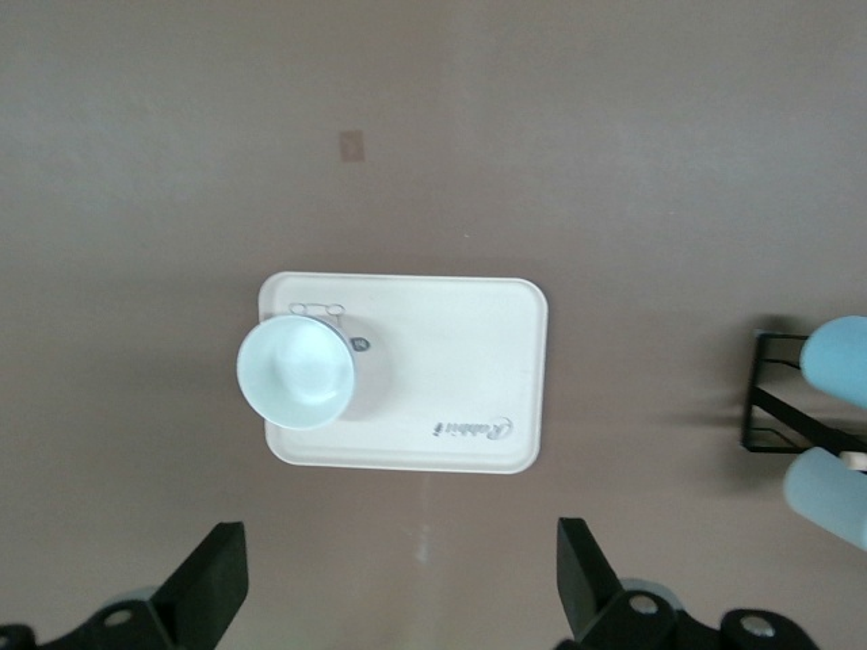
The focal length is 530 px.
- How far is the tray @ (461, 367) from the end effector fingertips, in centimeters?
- 41.2 centimetres
